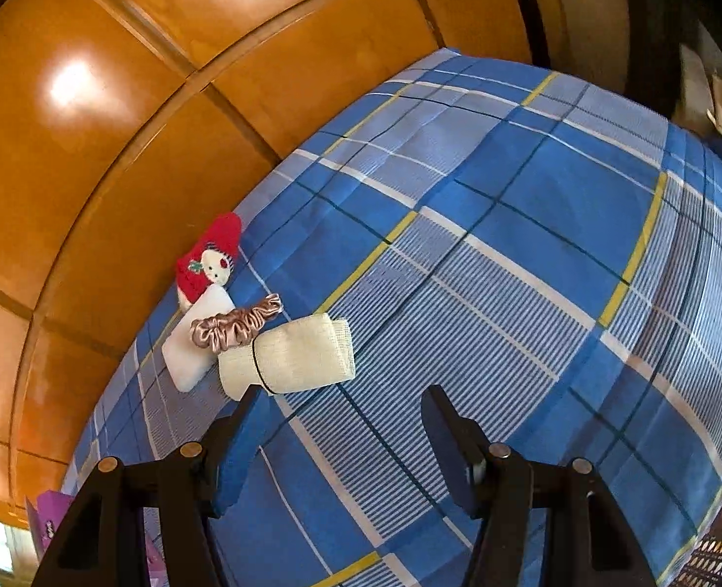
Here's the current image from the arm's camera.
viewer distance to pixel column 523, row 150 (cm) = 21.3
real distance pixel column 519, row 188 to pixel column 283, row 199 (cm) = 23.9
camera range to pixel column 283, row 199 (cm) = 31.7
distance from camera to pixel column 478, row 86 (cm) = 27.8
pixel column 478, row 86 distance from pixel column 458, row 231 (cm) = 22.6
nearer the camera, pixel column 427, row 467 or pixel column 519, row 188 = pixel column 427, row 467
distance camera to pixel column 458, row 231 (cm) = 20.7
